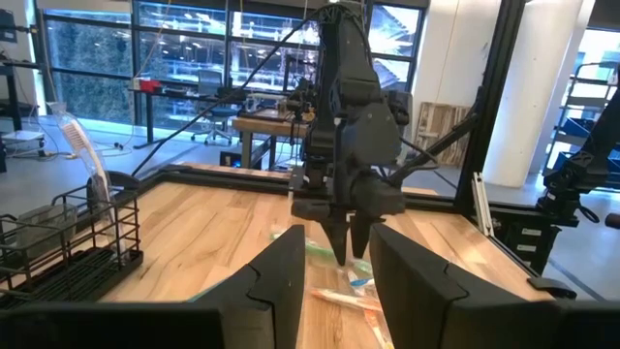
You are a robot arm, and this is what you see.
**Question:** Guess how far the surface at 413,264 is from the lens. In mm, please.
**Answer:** About 74 mm

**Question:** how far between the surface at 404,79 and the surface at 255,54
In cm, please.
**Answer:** About 204.0 cm

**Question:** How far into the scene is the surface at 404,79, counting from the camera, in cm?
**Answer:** About 432.0 cm

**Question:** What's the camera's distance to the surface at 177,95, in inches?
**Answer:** About 145.8 in

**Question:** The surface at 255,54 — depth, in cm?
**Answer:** About 404.4 cm

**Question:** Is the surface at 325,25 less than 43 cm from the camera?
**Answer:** No

